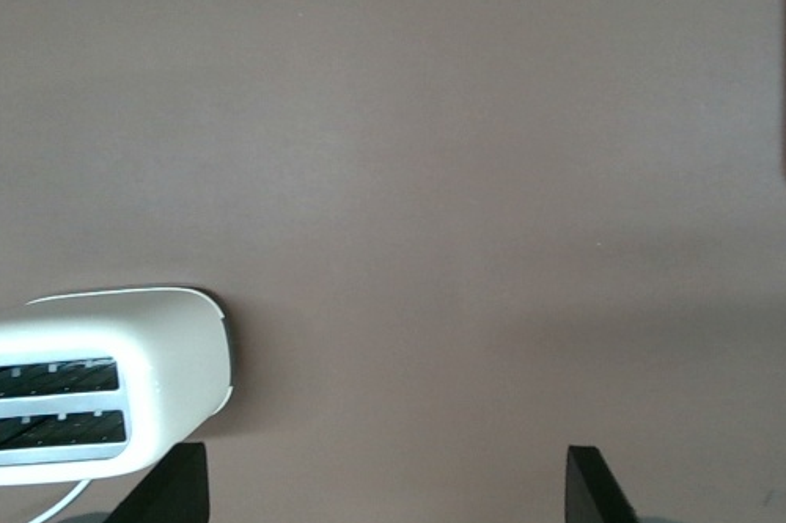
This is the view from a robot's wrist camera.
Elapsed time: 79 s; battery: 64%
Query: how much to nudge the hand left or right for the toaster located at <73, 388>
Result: left by 28.3 cm
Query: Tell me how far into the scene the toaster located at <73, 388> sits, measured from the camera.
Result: 50.3 cm
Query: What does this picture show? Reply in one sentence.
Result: A white two-slot toaster sits at the left on a plain greyish-brown surface, with the dark tips of a gripper at the bottom edge.
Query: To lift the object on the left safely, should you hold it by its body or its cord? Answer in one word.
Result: Body
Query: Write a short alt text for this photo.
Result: White toaster on a bare greyish-brown surface.
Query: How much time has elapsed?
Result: 79 seconds
